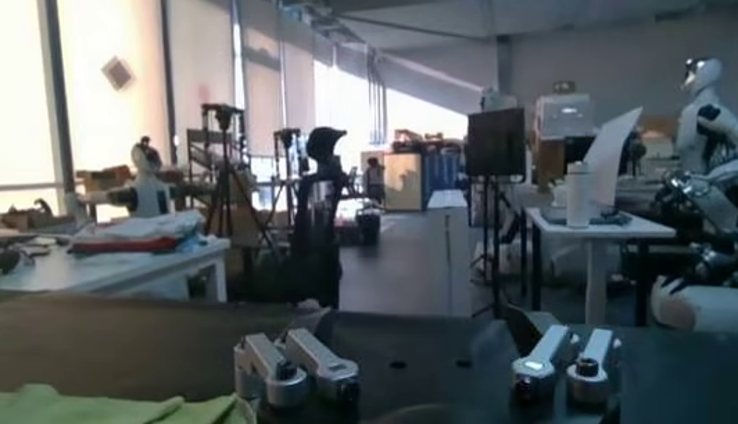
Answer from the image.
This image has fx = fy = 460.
Query: Which is further into the scene, the surface at <648, 60> or the surface at <138, 355>?
Result: surface at <648, 60>
Query: Tell me: the surface at <190, 121> or the surface at <54, 51>, which is nearer the camera?
Result: surface at <54, 51>
Query: How far is the surface at <378, 121> from me, looking through this camera? Answer in metres. Number only.
Result: 7.23
